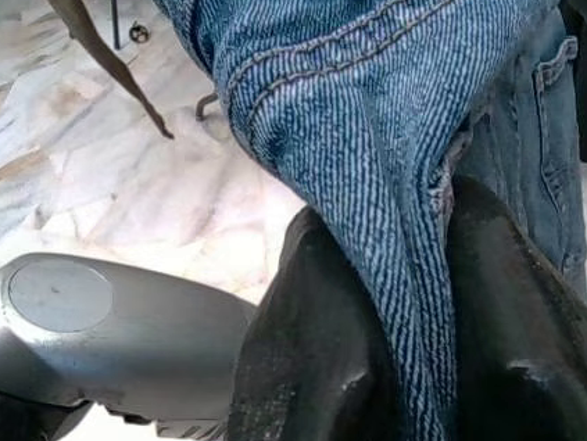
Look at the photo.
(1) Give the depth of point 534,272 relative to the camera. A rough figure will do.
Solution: Somewhere near 0.06 m.
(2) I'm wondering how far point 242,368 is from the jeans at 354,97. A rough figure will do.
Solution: Around 0.04 m.
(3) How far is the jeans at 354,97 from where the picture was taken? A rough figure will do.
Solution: It's about 0.08 m away.
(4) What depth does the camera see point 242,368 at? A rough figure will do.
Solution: I'd say 0.06 m.
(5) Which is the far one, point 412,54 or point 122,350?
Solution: My answer is point 122,350.
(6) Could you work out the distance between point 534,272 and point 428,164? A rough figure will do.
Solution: Straight line: 0.02 m.
